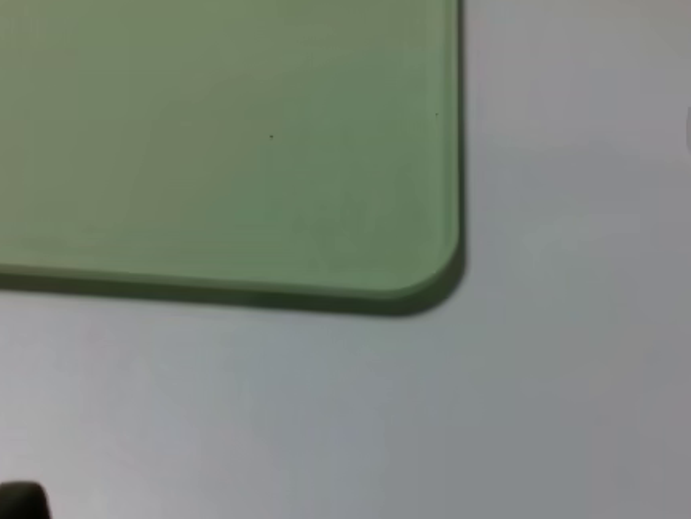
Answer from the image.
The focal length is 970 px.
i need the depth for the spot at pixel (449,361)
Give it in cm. 39.5 cm
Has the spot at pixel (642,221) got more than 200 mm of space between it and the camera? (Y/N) Y
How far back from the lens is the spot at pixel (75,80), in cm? 46.7 cm
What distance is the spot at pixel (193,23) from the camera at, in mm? 492 mm
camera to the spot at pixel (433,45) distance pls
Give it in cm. 49.4 cm
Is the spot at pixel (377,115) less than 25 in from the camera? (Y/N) Y
